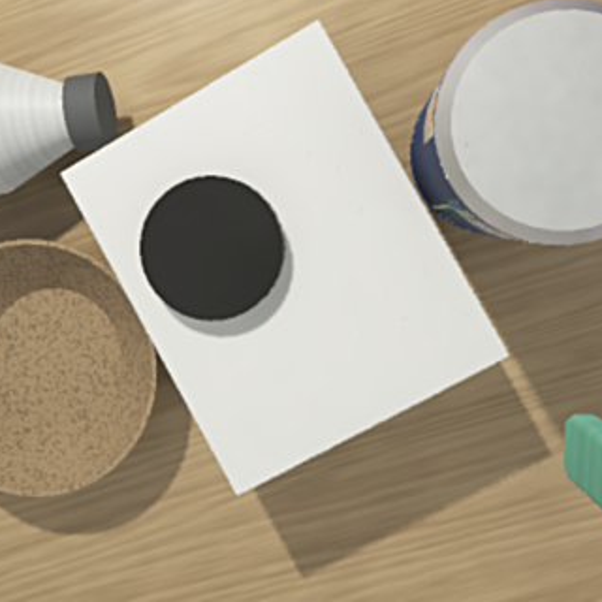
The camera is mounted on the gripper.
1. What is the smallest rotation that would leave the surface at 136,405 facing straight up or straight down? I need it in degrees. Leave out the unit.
55
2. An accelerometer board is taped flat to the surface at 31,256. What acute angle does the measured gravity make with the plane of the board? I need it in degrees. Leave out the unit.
34
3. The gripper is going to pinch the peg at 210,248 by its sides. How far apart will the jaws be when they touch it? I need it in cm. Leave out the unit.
5
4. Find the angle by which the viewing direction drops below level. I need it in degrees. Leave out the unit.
83
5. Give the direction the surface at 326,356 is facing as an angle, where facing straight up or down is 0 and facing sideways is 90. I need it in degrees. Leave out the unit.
0
